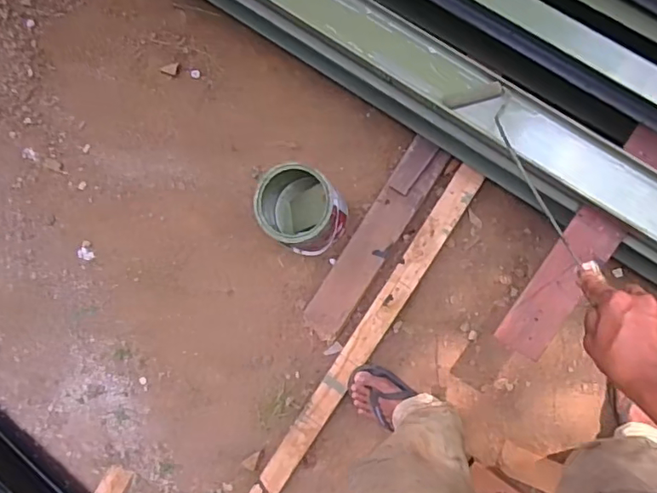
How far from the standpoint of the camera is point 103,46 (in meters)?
1.45

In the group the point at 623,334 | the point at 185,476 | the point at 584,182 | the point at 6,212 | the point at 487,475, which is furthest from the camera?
the point at 6,212

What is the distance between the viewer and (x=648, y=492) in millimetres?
559

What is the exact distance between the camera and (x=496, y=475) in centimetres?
117.2

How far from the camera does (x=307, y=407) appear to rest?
123.0 cm

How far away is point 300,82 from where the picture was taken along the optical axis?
1280mm

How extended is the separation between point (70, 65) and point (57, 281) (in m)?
0.59

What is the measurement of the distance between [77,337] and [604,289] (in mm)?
1246

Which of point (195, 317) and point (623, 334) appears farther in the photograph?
point (195, 317)

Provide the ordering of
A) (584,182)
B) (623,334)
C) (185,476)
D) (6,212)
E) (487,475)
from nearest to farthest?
(623,334) → (584,182) → (487,475) → (185,476) → (6,212)

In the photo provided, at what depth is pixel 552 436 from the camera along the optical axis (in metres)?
1.18

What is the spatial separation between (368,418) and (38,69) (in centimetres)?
128.0

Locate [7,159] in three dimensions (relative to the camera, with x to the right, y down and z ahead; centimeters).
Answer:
(-88.4, -24.0, 147.3)

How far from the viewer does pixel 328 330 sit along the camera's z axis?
124.1 centimetres

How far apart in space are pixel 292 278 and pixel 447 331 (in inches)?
15.01

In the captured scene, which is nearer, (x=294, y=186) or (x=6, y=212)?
(x=294, y=186)

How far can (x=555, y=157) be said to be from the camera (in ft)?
3.13

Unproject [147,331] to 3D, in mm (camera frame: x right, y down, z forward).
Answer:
(-451, 213, 1334)

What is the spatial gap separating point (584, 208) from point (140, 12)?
3.969 ft

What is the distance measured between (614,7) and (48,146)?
4.494 ft

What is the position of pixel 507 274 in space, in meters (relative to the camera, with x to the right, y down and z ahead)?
(0.404, 0.062, 1.206)

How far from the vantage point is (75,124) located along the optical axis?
1.43 meters
